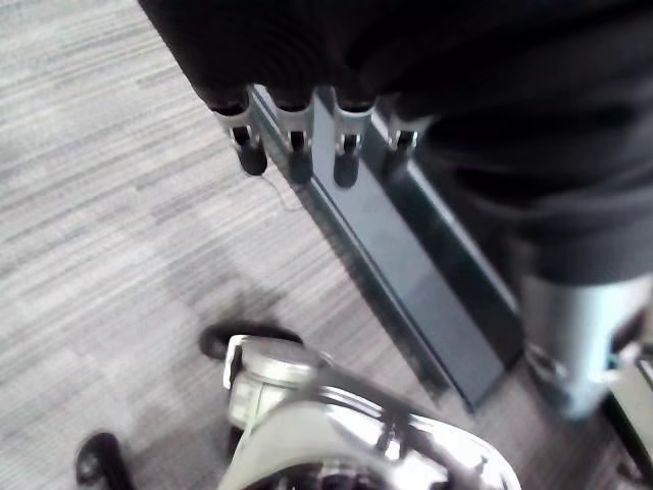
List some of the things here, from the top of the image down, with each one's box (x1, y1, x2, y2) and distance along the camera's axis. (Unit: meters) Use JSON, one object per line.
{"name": "dark grey metal panel", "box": [256, 89, 506, 406], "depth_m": 0.543}
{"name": "black caster wheel", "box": [334, 153, 359, 189], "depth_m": 0.159}
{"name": "black caster wheel", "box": [198, 320, 303, 360], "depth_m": 0.565}
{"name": "black caster wheel", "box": [74, 433, 135, 490], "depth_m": 0.489}

